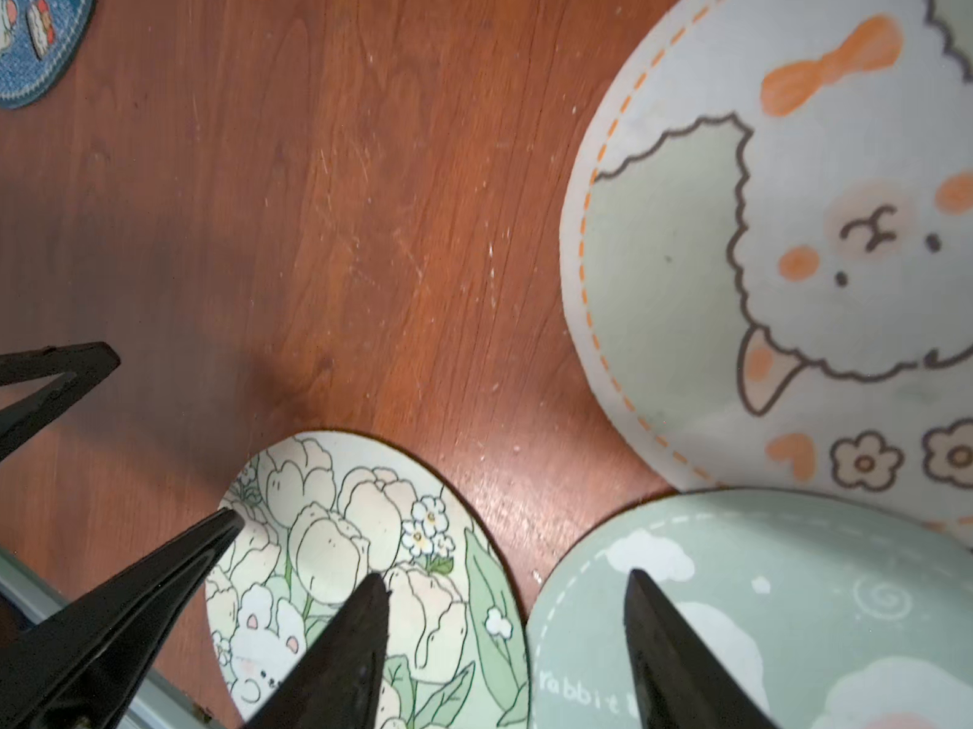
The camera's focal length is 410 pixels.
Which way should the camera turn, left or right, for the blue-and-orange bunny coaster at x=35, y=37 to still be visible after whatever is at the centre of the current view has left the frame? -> left
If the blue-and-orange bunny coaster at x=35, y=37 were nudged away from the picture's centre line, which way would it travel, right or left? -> left
